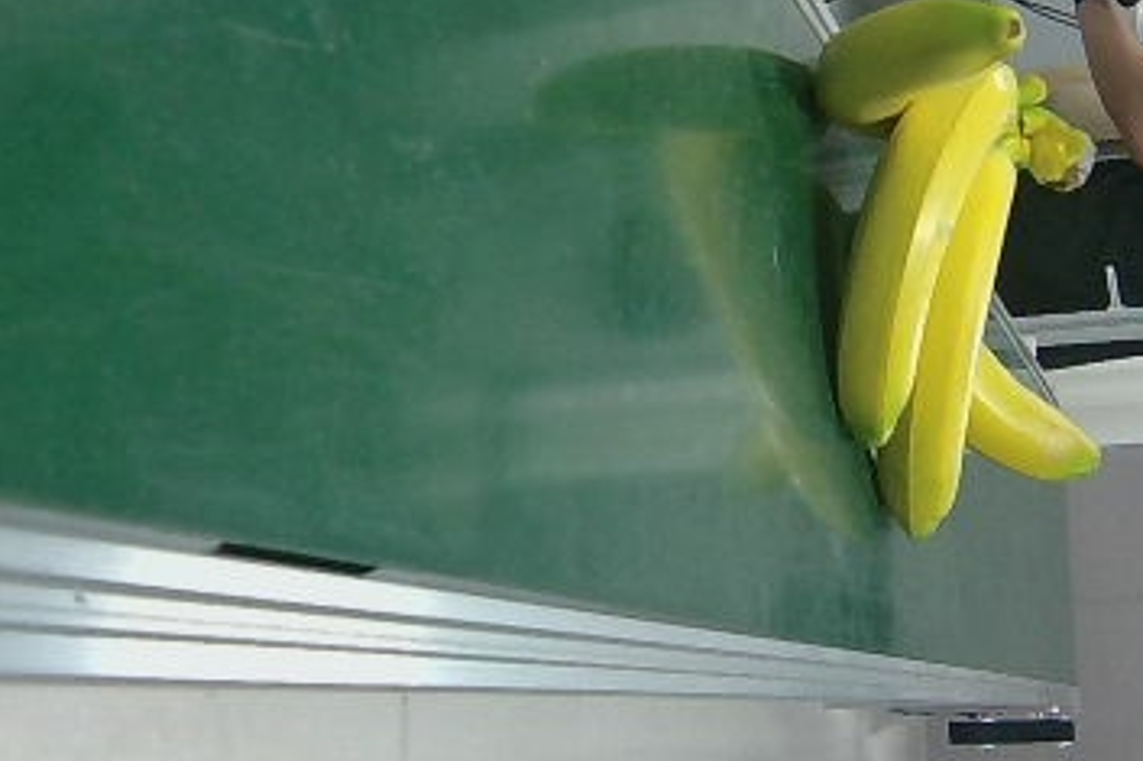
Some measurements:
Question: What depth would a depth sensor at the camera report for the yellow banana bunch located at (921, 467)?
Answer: 25.8 inches

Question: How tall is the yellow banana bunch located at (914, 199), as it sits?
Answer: 2.6 inches

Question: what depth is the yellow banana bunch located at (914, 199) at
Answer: 23.2 inches

